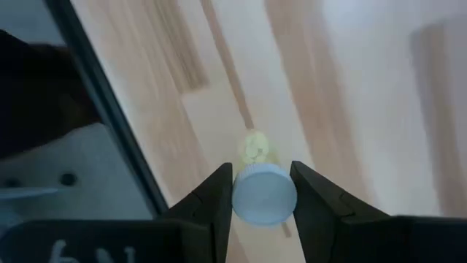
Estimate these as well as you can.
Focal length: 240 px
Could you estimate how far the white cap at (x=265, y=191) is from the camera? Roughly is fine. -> Somewhere near 0.09 m.
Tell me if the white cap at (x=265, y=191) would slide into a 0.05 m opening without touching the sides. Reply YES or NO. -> YES
